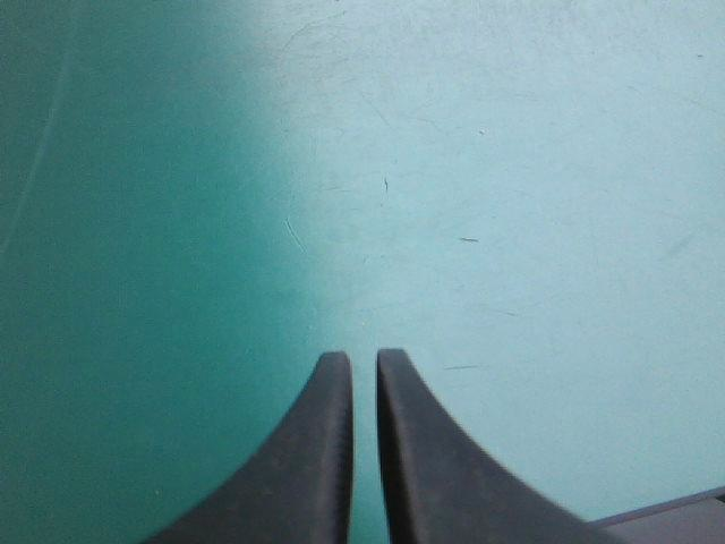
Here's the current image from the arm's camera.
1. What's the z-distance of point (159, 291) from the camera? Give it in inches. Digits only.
10.6
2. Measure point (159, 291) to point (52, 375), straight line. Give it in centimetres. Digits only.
5.7
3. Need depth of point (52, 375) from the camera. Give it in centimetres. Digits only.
25.3
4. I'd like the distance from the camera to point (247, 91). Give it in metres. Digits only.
0.321
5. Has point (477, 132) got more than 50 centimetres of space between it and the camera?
No.
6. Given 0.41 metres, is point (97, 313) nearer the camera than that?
Yes.
